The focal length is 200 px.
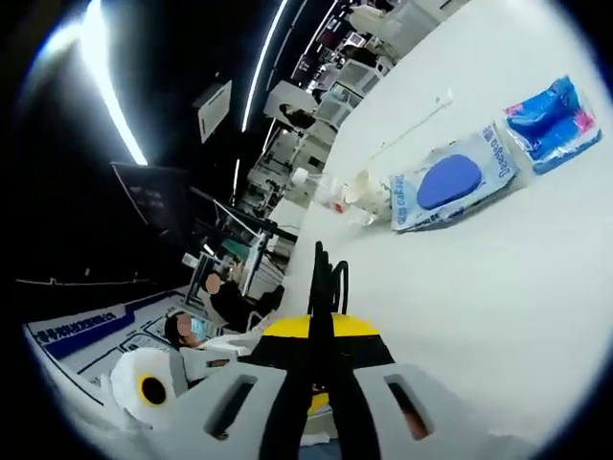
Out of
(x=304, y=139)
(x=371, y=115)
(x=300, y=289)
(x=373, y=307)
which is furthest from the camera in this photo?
(x=304, y=139)

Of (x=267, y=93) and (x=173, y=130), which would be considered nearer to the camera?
(x=173, y=130)

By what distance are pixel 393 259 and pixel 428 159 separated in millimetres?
172

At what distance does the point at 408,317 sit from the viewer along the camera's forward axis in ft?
0.71

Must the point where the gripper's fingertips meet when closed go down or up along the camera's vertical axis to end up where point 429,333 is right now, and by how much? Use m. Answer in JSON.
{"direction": "down", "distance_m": 0.067}

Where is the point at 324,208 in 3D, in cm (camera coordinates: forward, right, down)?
(73.1, 3.0, -5.5)

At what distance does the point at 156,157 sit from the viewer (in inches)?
90.03

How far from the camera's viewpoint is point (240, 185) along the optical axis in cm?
513.6

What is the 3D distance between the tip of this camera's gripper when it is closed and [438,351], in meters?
0.14

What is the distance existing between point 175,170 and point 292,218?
1.88m

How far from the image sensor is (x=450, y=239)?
209 millimetres

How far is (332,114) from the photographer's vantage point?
8.904 feet

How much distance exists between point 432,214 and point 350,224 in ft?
0.84

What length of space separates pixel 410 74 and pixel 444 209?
58.5 centimetres

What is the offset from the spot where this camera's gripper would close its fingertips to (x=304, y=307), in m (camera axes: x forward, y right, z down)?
(0.379, -0.043, 0.167)

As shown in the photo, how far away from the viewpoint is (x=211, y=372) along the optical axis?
0.11 m

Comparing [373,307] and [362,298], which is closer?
[373,307]

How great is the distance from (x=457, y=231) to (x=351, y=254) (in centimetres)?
24.1

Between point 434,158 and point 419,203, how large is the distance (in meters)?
0.08

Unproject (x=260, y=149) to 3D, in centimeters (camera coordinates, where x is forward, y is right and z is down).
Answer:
(500.0, -149.5, -199.6)

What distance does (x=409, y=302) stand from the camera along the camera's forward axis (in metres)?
0.23

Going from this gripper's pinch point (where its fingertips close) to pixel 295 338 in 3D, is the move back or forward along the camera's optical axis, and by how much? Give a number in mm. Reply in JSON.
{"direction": "back", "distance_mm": 48}

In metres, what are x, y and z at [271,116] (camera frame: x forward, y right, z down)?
(4.903, -1.222, -2.948)

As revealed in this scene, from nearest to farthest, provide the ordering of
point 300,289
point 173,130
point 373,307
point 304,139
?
point 373,307, point 300,289, point 173,130, point 304,139

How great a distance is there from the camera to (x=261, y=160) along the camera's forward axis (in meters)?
5.06

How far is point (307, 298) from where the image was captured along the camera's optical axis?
1.674 feet

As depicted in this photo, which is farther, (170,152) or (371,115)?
(170,152)
